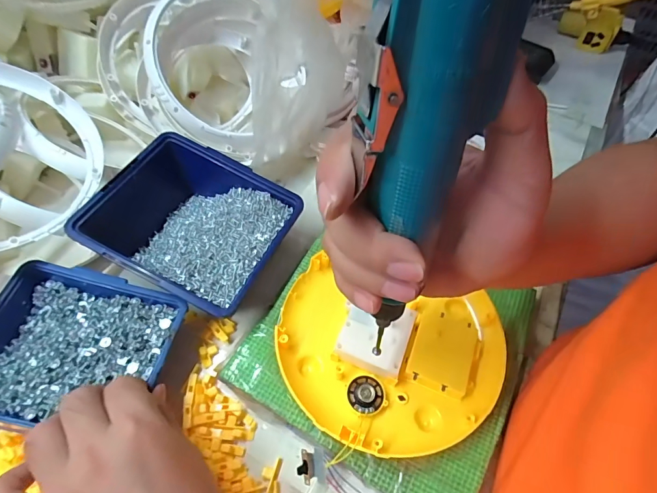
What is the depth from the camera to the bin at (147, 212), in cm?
37.7
